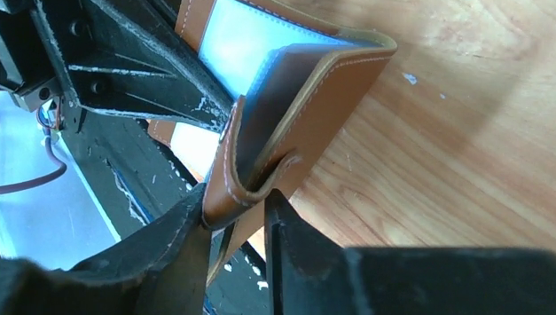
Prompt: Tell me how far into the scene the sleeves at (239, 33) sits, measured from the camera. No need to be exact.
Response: 138 mm

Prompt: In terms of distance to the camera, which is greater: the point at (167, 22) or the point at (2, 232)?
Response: The point at (2, 232)

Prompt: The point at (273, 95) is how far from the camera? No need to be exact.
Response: 127 mm

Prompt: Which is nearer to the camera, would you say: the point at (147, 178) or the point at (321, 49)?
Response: The point at (321, 49)

